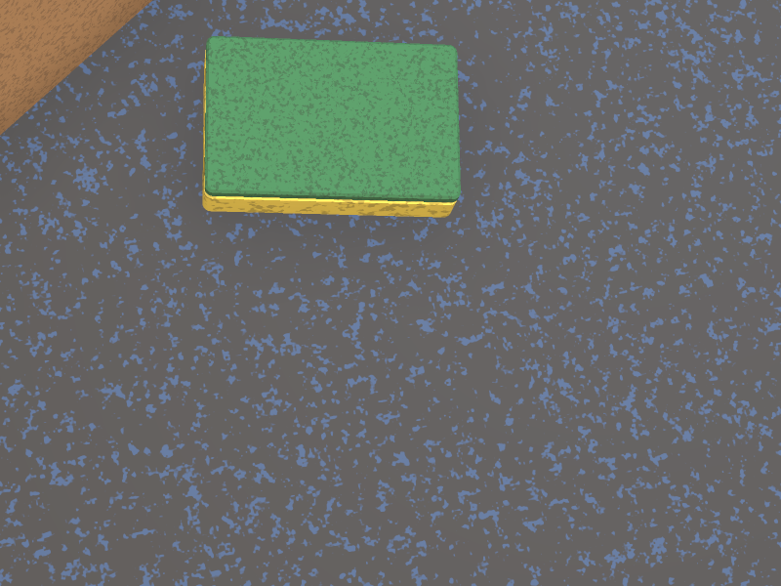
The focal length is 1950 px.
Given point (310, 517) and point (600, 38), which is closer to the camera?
point (310, 517)

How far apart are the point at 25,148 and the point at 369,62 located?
138 mm

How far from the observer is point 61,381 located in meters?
0.738

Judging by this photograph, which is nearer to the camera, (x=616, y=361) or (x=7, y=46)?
(x=7, y=46)

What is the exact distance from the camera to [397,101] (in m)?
0.758

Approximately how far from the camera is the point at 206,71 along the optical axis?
2.468ft

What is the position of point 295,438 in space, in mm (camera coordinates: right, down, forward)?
(-36, 55, 745)

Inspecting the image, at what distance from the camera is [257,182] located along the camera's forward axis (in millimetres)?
742

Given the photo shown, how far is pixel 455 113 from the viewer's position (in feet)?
2.494

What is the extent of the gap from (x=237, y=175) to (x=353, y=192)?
1.76 inches

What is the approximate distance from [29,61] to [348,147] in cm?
12.4

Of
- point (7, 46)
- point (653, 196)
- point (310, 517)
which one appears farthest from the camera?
point (653, 196)

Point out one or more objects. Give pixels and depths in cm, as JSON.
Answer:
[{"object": "sponge", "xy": [330, 127], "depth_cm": 75.2}]

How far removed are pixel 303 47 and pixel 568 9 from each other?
4.72 inches

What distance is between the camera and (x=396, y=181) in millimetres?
750

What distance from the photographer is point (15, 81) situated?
727mm

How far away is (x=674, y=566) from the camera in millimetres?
751

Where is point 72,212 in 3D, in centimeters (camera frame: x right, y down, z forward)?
(-12.3, -3.1, 75.6)
